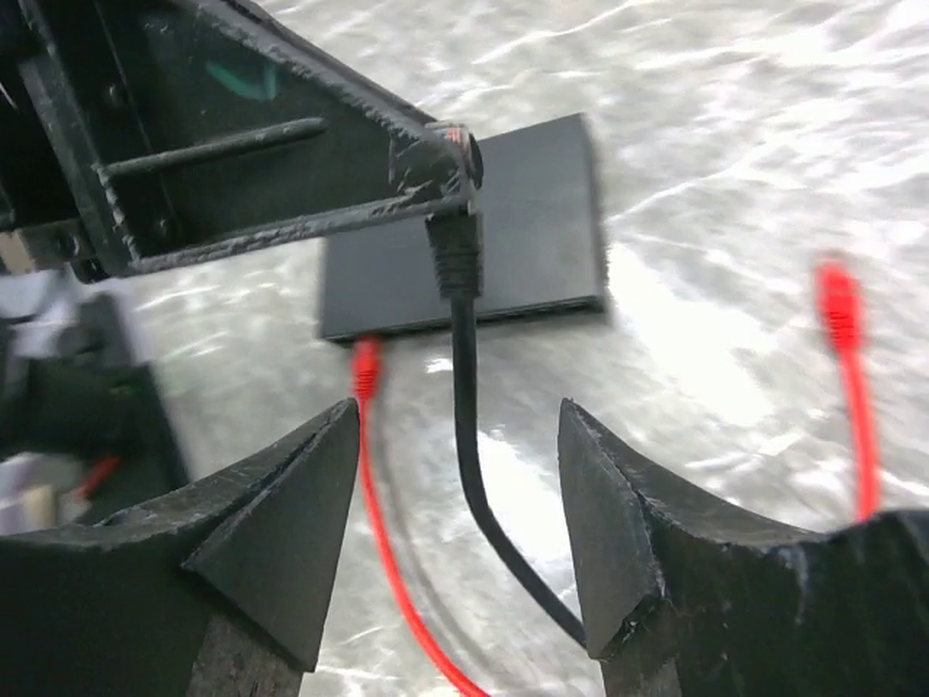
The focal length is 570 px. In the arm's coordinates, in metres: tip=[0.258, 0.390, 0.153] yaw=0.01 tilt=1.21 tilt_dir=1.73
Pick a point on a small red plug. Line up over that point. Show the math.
Small red plug: at (839, 304)
Where the gripper would land: (462, 419)
Error right in the picture ≈ 0.118 m
Error up in the picture ≈ 0.060 m
Picture right, in the arm's axes = (cos(yaw), sin(yaw)) = (cos(0.01), sin(0.01)) = (1.000, 0.010)
Picture up, in the arm's axes = (-sin(yaw), cos(yaw)) = (-0.010, 1.000)
Move = error right * picture right + error up * picture up = 0.118 * (1.000, 0.010) + 0.060 * (-0.010, 1.000) = (0.117, 0.061) m
Goal = tip + move = (0.258, 0.390) + (0.117, 0.061) = (0.375, 0.451) m
Distance to move = sqrt(0.117^2 + 0.061^2) = 0.132 m
Already lined up (within 0.02 m)? 0.132 >= 0.02, so no
